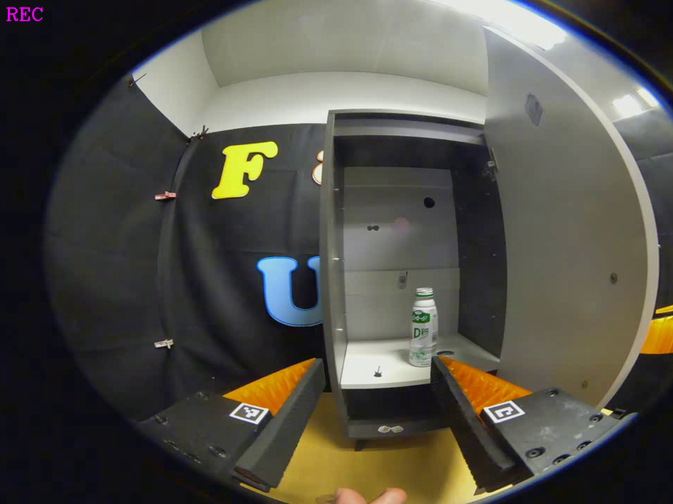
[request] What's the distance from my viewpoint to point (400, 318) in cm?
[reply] 63cm.
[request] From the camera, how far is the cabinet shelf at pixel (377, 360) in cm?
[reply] 47cm.
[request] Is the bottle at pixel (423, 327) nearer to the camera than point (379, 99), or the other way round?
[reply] The bottle at pixel (423, 327).
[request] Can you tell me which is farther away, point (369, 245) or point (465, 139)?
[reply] Point (369, 245).
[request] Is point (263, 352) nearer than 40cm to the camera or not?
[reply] No.
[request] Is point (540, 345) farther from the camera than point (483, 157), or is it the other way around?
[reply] Point (483, 157).
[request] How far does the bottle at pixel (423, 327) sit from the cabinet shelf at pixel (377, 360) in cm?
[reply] 16cm.
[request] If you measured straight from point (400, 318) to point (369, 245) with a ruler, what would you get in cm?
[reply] 27cm.
